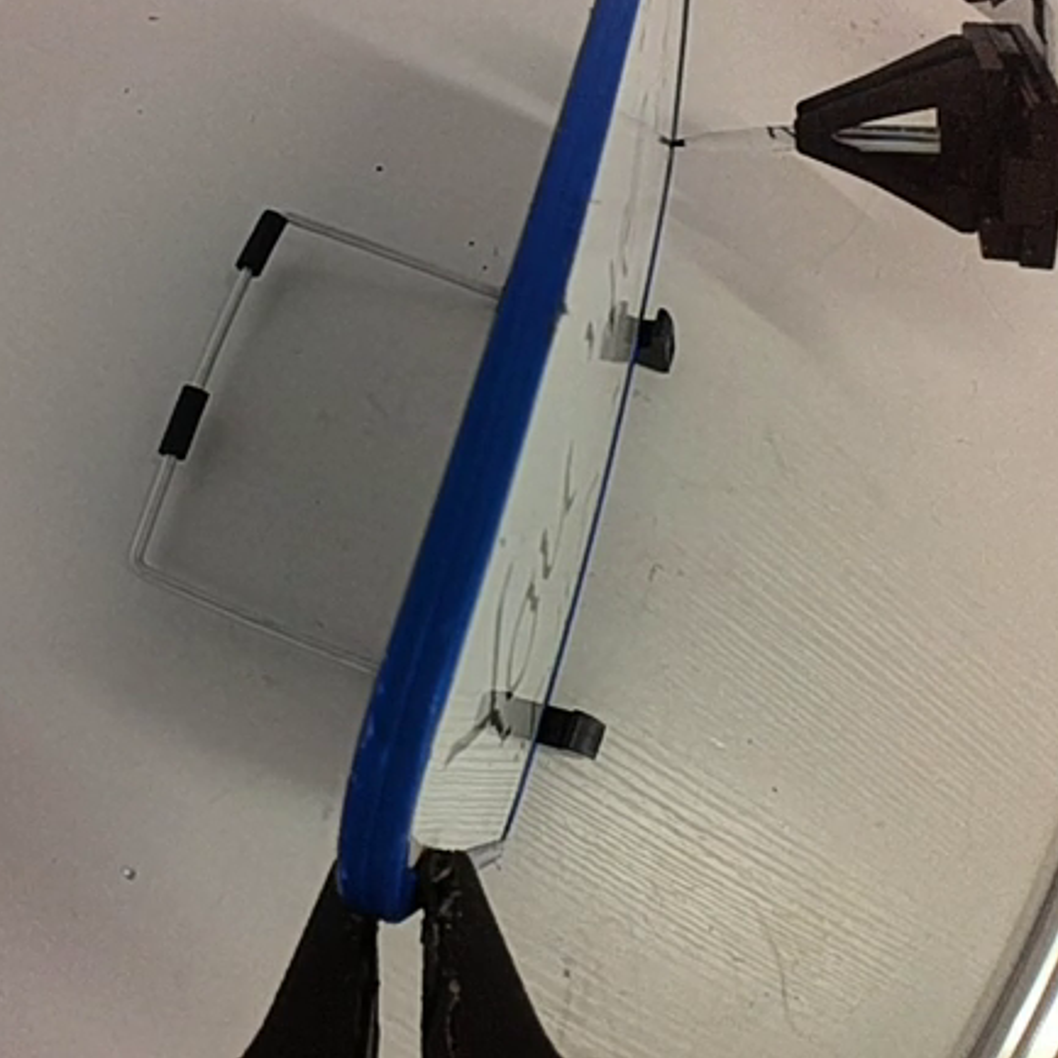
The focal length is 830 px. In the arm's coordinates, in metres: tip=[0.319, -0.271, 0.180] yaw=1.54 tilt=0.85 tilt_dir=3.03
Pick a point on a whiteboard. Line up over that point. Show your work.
Whiteboard: pixel (524, 411)
Spot straight below the gripper: (365, 826)
Gap right in the image ≈ 0.008 m
Gap up in the image ≈ 0.044 m
Image right, in the arm's axes = (cos(yaw), sin(yaw)) = (cos(1.54), sin(1.54)) = (0.031, 1.000)
Image up, in the arm's axes = (-sin(yaw), cos(yaw)) = (-1.000, 0.031)
Move = gap right * image right + gap up * image up = 0.008 * (0.031, 1.000) + 0.044 * (-1.000, 0.031) = (-0.044, 0.009) m
New position = tip + move = (0.319, -0.271) + (-0.044, 0.009) = (0.275, -0.262) m
Length of the move = sqrt((-0.044)^2 + 0.009^2) = 0.045 m
Already lined up (within 0.02 m)? 0.045 >= 0.02, so no
